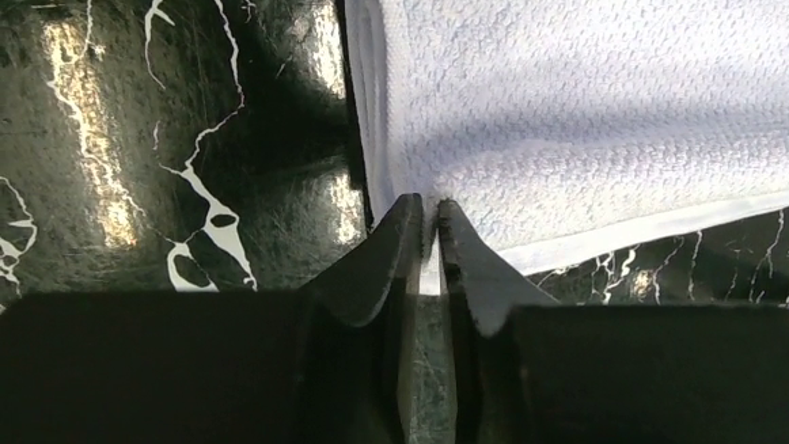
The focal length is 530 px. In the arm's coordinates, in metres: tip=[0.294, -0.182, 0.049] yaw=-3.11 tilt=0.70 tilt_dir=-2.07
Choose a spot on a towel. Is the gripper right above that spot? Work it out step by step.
Towel: pixel (610, 74)
Where the gripper would land: (427, 212)
Error right in the picture ≈ 0.069 m
Error up in the picture ≈ 0.035 m
Picture right, in the arm's axes = (cos(yaw), sin(yaw)) = (cos(-3.11), sin(-3.11)) = (-1.000, -0.032)
Picture up, in the arm's axes = (-sin(yaw), cos(yaw)) = (0.032, -1.000)
Move = error right × picture right + error up × picture up = 0.069 × (-1.000, -0.032) + 0.035 × (0.032, -1.000) = (-0.068, -0.037) m
Goal = tip + move = (0.294, -0.182) + (-0.068, -0.037) = (0.226, -0.219) m
Length of the move = √((-0.068)² + (-0.037)²) = 0.077 m
Lined up (within 0.02 m)? 0.077 ≥ 0.02, so no
